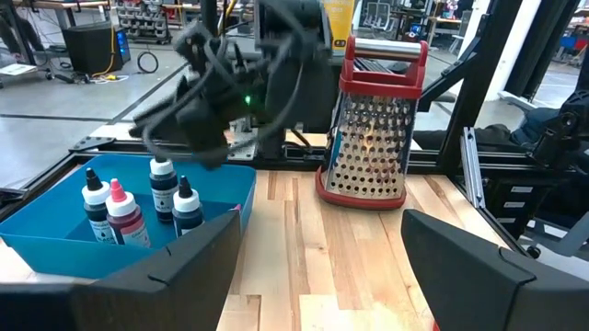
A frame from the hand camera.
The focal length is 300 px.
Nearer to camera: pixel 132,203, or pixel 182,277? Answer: Pixel 182,277.
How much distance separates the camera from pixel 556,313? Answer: Roughly 2.0 inches.
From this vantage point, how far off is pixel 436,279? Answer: Roughly 3.3 inches.
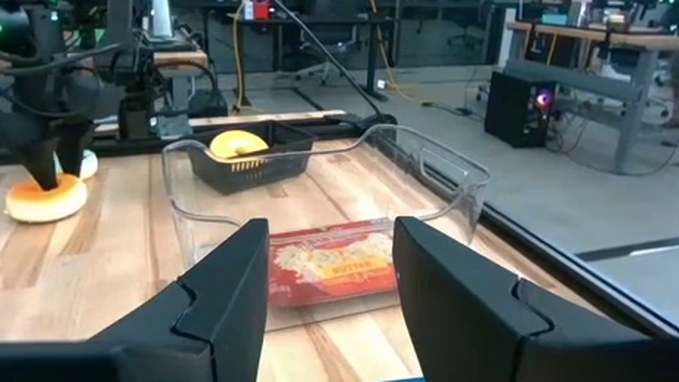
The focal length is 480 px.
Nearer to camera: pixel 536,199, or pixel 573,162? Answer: Pixel 536,199.
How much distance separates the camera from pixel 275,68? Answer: Roughly 192.2 inches.
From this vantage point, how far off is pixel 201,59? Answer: Roughly 65.3 inches.
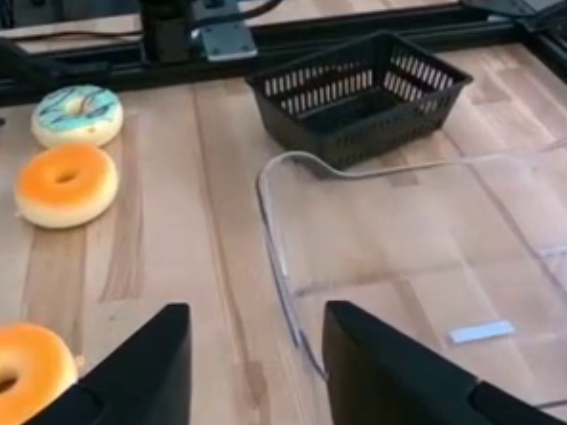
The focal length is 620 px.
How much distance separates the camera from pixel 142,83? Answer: Roughly 24.5 inches.
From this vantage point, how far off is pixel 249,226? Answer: Roughly 18.6 inches.
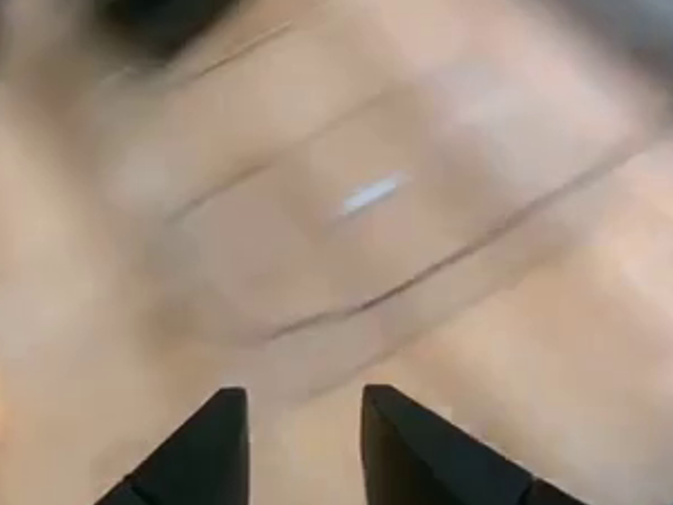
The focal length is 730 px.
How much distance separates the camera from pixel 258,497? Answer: Roughly 13.6 inches.
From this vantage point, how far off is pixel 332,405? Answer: Roughly 14.6 inches.
